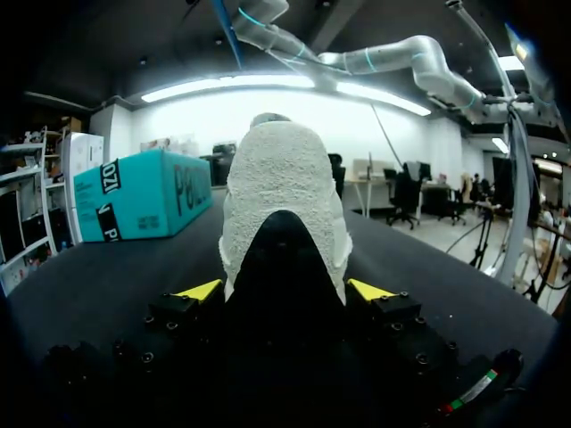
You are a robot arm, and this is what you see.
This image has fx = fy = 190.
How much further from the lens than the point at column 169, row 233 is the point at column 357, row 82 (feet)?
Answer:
7.2
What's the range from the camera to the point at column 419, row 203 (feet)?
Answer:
9.6
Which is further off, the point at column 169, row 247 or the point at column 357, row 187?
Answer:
point at column 357, row 187
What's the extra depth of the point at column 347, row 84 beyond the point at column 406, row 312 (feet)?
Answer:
8.1
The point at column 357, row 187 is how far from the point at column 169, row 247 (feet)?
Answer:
10.1
